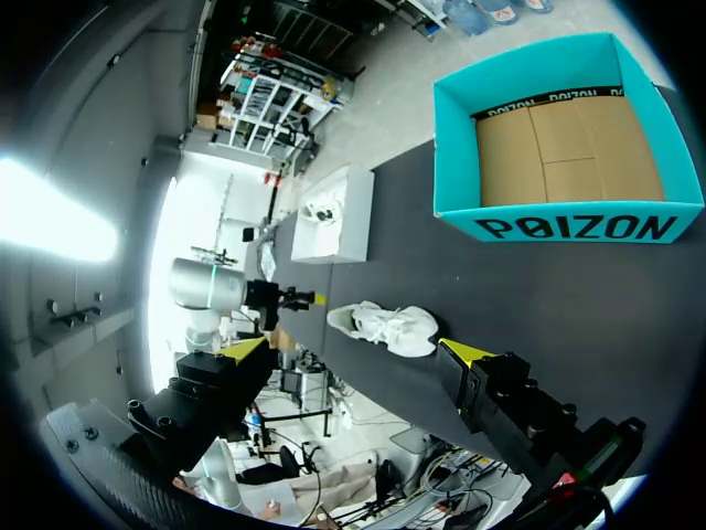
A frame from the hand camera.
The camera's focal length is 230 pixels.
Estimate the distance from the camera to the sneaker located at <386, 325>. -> The sneaker located at <386, 325> sits about 45.2 cm away.
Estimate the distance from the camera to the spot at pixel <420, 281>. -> The spot at pixel <420, 281> sits about 51.0 cm away.
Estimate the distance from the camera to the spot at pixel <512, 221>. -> The spot at pixel <512, 221> sits about 25.0 cm away.
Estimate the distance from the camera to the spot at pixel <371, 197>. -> The spot at pixel <371, 197> sits about 71.0 cm away.
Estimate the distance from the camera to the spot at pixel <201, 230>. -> The spot at pixel <201, 230> sits about 397.6 cm away.
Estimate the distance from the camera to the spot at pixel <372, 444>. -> The spot at pixel <372, 444> sits about 149.7 cm away.
